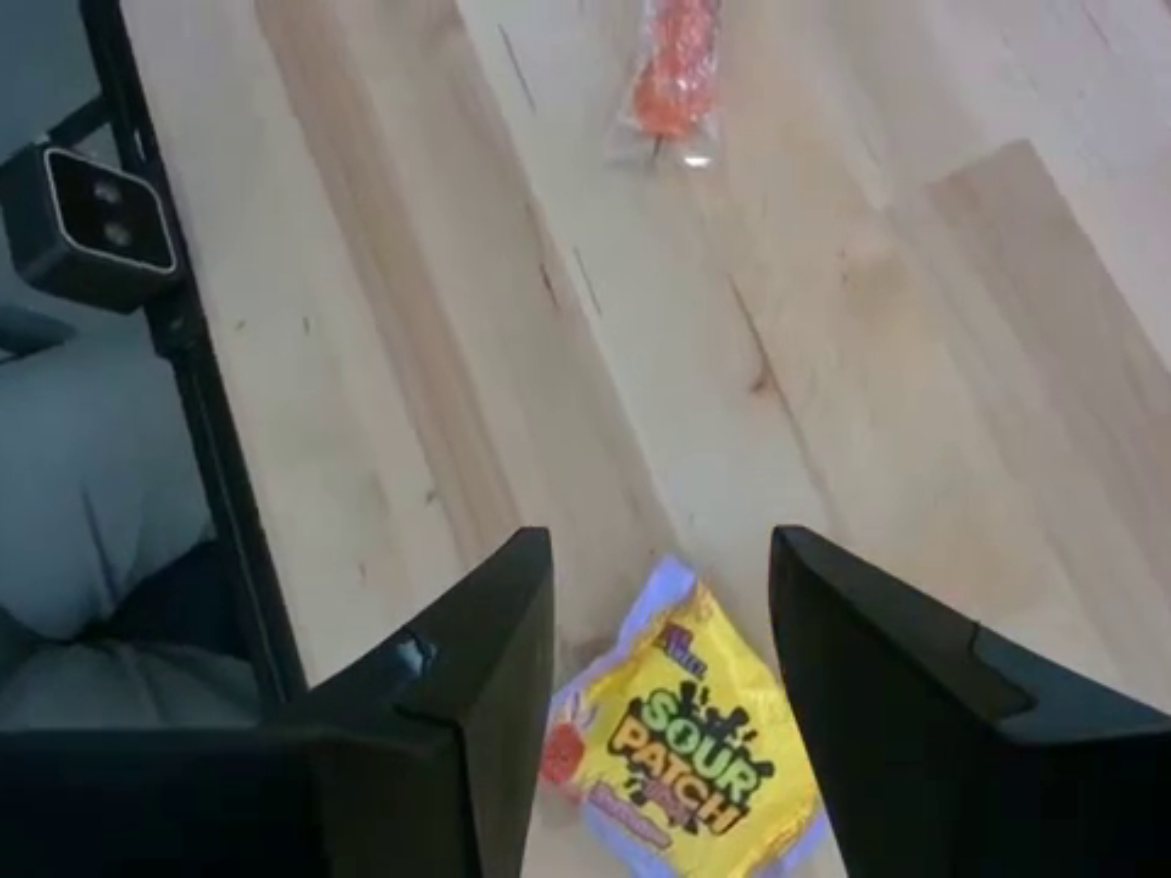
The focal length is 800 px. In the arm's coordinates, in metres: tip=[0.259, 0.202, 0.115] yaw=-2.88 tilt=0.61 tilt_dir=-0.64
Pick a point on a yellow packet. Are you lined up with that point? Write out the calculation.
Yellow packet: pixel (689, 730)
Going straight down, the gripper lands at: (819, 547)
Error right in the picture ≈ -0.030 m
Error up in the picture ≈ -0.047 m
Picture right, in the arm's axes = (cos(yaw), sin(yaw)) = (cos(-2.88), sin(-2.88)) = (-0.966, -0.259)
Picture up, in the arm's axes = (-sin(yaw), cos(yaw)) = (0.259, -0.966)
Move = error right * picture right + error up * picture up = -0.030 * (-0.966, -0.259) + (-0.047) * (0.259, -0.966) = (0.017, 0.053) m
Target = tip + move = (0.259, 0.202) + (0.017, 0.053) = (0.276, 0.255) m
Length of the move = sqrt(0.017^2 + 0.053^2) = 0.056 m
Lined up (within 0.02 m)? 0.056 >= 0.02, so no
